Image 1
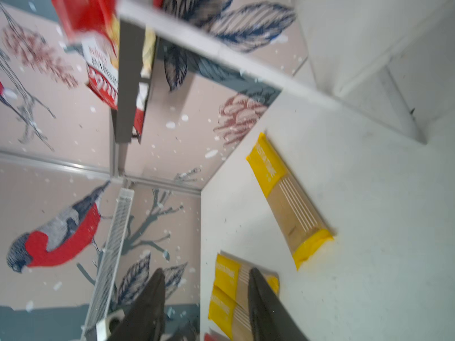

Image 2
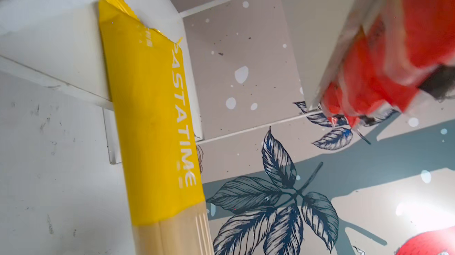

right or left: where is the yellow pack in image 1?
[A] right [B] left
[A]
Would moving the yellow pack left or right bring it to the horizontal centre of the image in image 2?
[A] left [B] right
[B]
